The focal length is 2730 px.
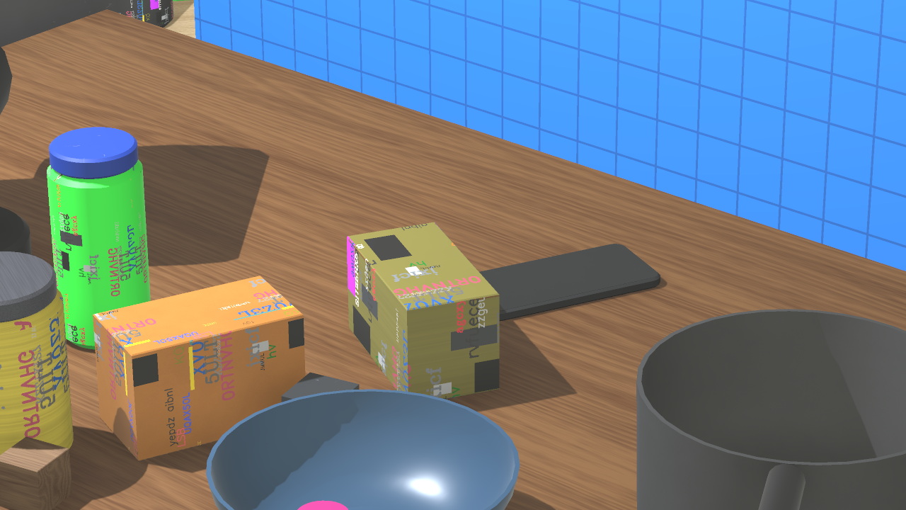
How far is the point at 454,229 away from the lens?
83.60 inches

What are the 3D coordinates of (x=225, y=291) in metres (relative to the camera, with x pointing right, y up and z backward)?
(-0.154, -0.025, -1.846)

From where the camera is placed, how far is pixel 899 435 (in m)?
1.732

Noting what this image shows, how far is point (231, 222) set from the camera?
7.010 feet

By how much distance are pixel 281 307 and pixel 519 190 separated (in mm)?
412

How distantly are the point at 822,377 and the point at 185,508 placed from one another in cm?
41.6

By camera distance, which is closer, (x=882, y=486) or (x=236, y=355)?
(x=882, y=486)

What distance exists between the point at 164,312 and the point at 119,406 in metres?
0.069

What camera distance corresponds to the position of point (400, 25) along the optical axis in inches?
98.85

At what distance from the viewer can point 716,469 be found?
1579 millimetres

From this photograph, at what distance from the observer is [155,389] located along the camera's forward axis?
1.781 metres

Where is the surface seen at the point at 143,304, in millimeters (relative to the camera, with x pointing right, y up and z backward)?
(-208, -33, -1829)

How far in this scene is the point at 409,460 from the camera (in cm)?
175.4

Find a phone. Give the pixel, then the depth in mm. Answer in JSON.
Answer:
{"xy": [569, 280], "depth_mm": 2021}

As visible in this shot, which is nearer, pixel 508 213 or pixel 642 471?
pixel 642 471

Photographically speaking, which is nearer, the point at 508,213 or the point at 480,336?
the point at 480,336

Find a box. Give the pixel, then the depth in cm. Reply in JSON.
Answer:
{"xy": [195, 363], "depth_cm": 178.9}

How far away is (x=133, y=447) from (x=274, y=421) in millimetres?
114

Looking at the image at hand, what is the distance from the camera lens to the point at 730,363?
174.2cm
